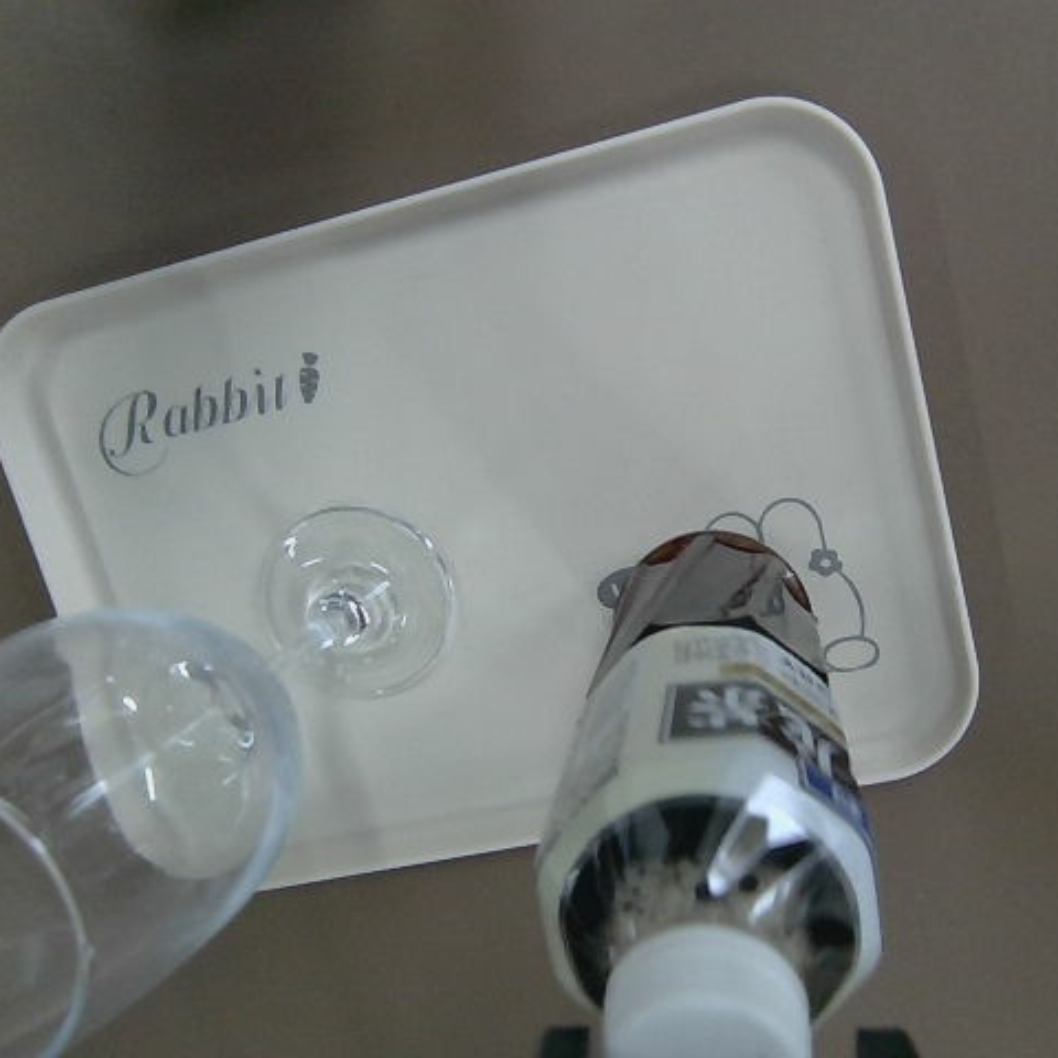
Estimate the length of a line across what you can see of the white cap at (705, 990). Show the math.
True size ~ 3.0 cm
Edge pixels: (607, 990), (803, 990)
Size in the image = 803 - 607 = 196 px
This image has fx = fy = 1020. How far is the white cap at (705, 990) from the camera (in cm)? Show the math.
Distance = focal length * true size / size in the image = 1020 * 3.0 / 196 = 15.6 cm
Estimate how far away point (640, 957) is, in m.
0.15
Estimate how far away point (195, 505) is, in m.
0.36
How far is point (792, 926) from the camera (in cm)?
16.5
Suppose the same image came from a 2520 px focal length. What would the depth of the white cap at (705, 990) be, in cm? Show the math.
Distance = focal length * true size / size in the image = 2520 * 3.0 / 196 = 38.6 cm
